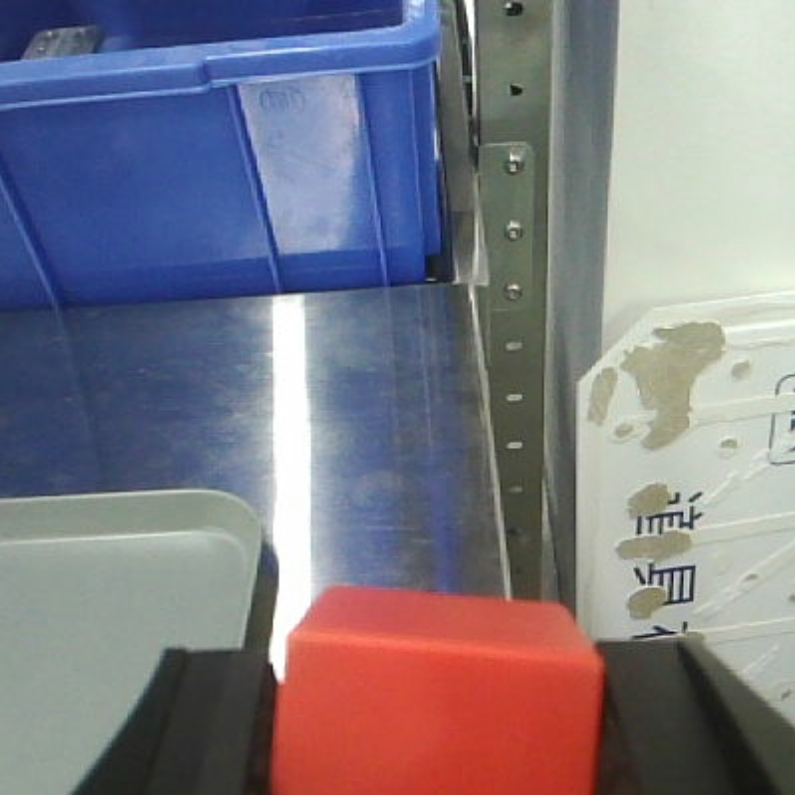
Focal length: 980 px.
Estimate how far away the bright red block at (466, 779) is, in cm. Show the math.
Actual size: about 3.2 cm
Opposite edges: (269, 764), (595, 790)
Size in pixels = sqrt((595 - 269)^2 + (790 - 764)^2) = 327 px
Distance = focal length * actual size / size in pixels = 980 * 3.2 / 327 = 9.6 cm
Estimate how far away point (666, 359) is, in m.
0.850
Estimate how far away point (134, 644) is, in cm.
39.3
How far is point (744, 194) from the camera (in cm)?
79.1
